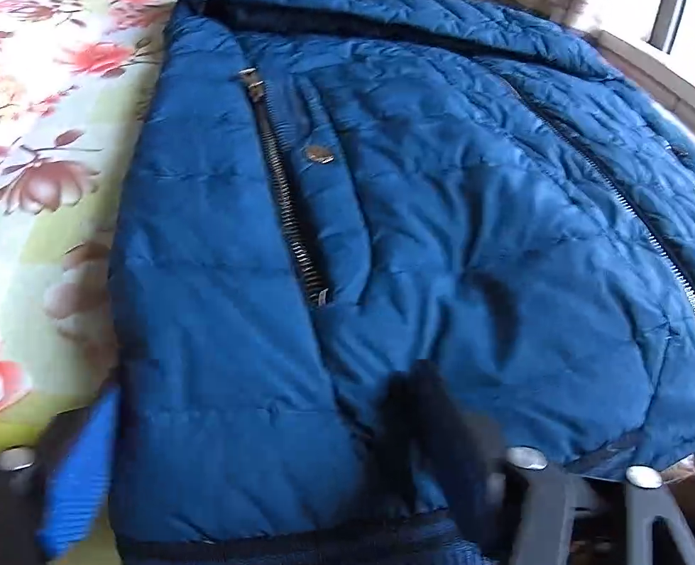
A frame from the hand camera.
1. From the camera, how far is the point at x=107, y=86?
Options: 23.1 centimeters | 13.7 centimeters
23.1 centimeters
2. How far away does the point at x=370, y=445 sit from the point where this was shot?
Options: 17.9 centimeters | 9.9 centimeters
9.9 centimeters
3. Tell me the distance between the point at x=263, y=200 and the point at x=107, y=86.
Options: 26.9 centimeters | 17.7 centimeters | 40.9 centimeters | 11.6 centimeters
17.7 centimeters
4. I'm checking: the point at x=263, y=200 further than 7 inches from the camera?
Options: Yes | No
No
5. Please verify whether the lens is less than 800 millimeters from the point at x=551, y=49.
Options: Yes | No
Yes
